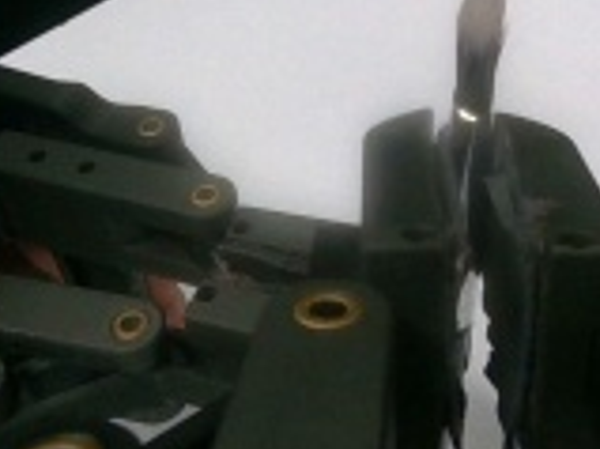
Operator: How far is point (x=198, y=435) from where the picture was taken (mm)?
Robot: 68 millimetres
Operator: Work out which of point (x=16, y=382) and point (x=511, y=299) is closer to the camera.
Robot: Point (x=511, y=299)
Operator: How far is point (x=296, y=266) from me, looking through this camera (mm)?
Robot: 139 millimetres
